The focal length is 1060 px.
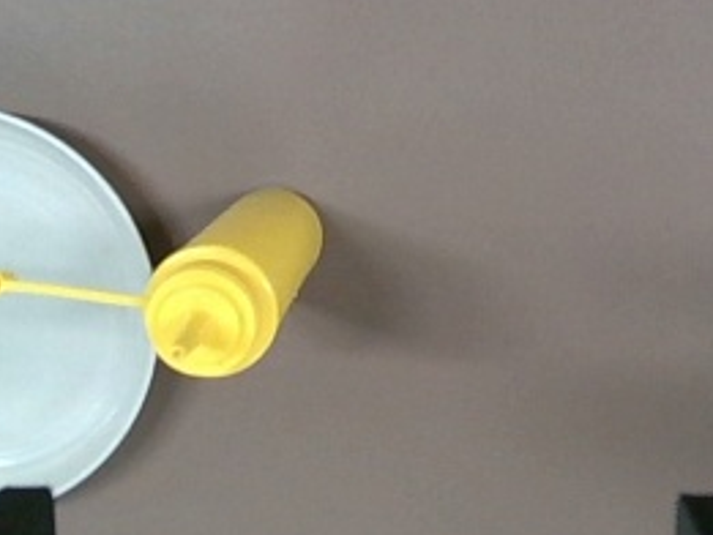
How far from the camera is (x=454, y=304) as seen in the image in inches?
20.15

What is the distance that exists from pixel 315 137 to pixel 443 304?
10.1 cm

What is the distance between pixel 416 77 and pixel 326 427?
176 mm

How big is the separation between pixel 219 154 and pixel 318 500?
17.8cm

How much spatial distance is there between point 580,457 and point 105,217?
0.837 feet

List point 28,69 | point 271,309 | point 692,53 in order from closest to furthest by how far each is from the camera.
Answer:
1. point 271,309
2. point 692,53
3. point 28,69

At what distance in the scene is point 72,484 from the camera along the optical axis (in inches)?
20.63

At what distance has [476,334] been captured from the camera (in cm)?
51.4

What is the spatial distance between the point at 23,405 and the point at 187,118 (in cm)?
16.2

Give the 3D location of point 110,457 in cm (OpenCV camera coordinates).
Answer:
(-12.0, 9.2, 54.9)

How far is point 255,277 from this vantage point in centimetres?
38.4

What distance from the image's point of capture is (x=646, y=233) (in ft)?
1.623

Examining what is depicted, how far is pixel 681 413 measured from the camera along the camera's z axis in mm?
513

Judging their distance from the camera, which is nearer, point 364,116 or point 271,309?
point 271,309

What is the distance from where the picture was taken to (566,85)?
1.584ft

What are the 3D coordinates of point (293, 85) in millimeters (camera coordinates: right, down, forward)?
(-29, -86, 497)

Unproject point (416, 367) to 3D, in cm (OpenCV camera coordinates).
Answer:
(3.0, 4.7, 52.1)

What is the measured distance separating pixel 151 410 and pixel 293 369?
74 millimetres

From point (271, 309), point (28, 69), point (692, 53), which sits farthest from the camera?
point (28, 69)

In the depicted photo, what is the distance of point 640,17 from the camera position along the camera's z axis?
0.473 m

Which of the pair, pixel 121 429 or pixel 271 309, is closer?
pixel 271 309

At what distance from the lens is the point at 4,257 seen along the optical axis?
52.6 cm
